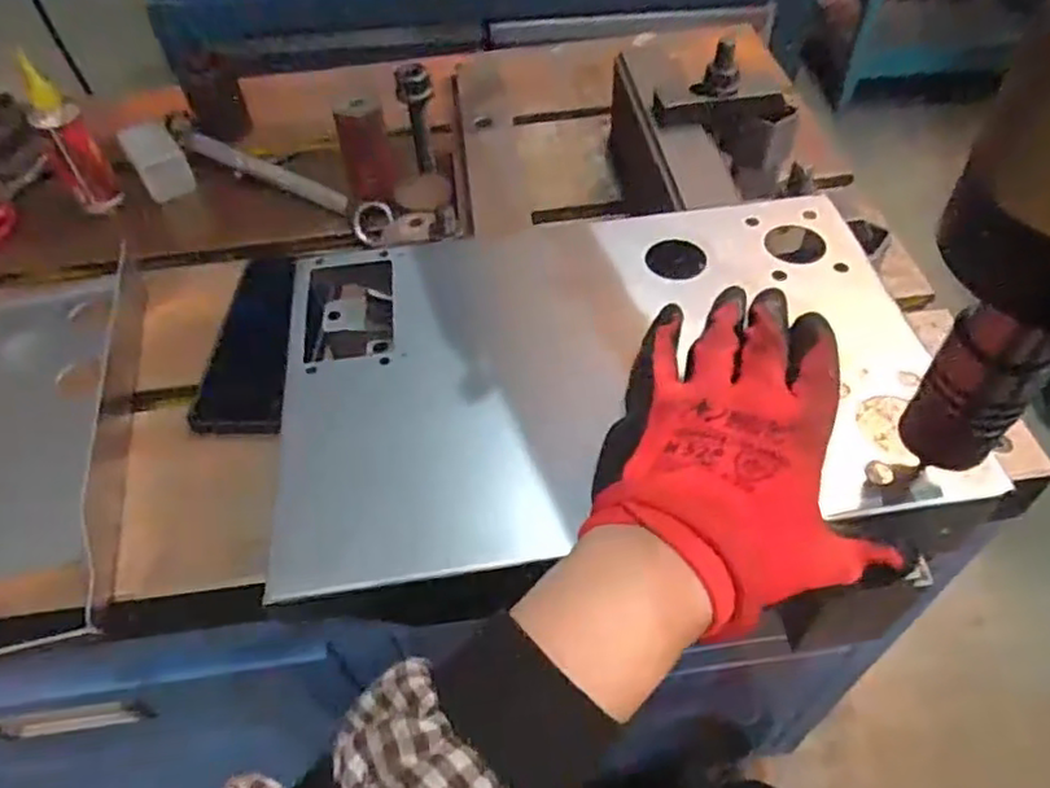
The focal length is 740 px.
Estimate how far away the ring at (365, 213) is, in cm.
60.8
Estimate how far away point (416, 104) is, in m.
0.543
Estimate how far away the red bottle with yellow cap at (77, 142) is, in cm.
63.2
